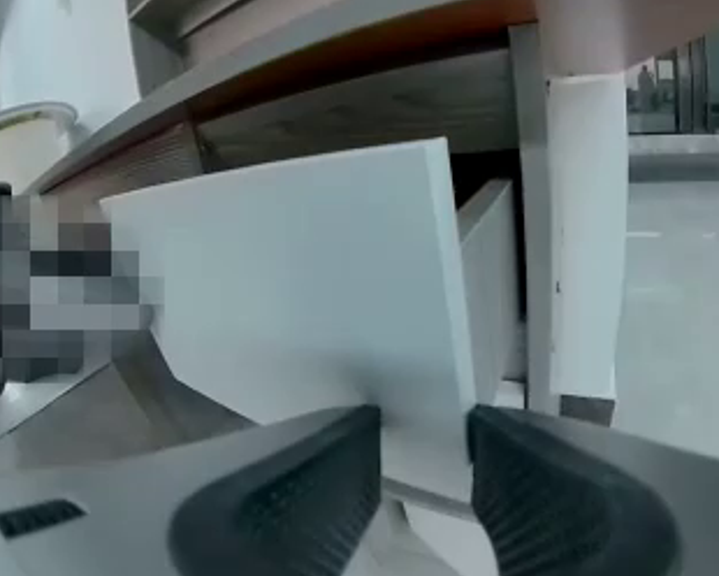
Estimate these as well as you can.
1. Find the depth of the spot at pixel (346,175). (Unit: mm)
95 mm.
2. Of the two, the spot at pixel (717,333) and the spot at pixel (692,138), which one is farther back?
The spot at pixel (692,138).
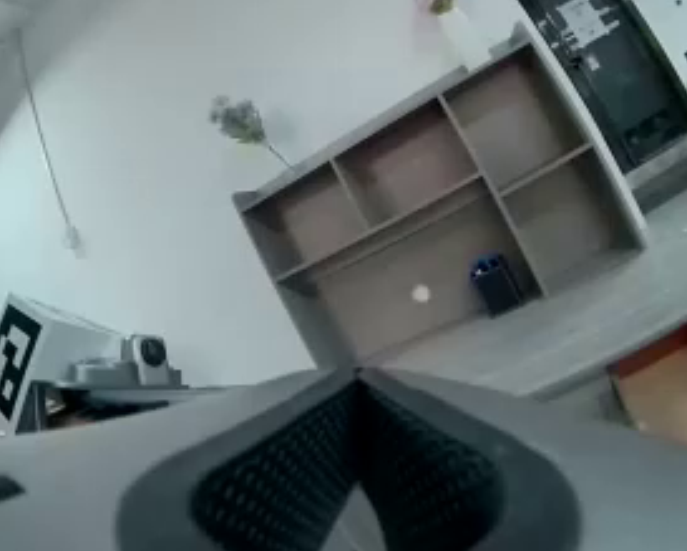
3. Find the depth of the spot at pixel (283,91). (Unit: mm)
1021 mm.
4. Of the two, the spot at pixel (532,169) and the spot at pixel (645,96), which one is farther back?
The spot at pixel (645,96).
